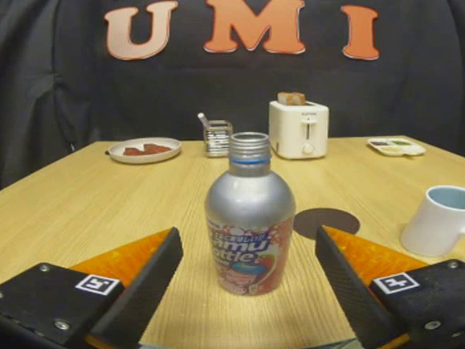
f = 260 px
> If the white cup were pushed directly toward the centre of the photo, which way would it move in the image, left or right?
left
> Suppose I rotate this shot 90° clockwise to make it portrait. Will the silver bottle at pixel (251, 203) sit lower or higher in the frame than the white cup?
higher
